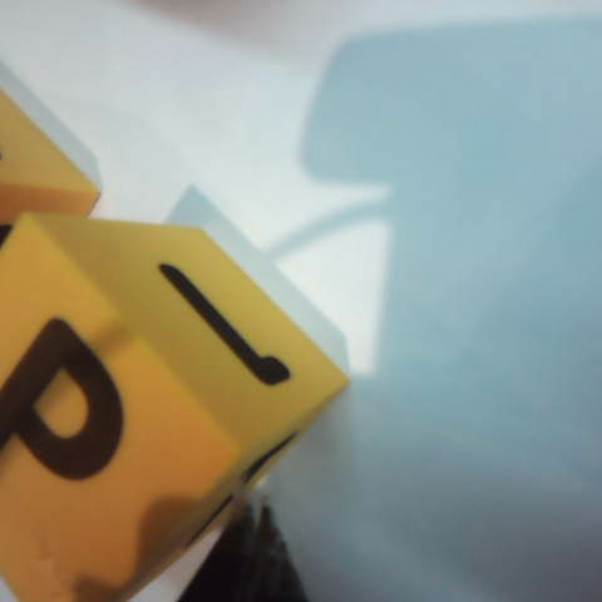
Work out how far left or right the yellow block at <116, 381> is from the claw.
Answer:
left: 19 millimeters
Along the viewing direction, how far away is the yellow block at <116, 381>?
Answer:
about 83 millimeters
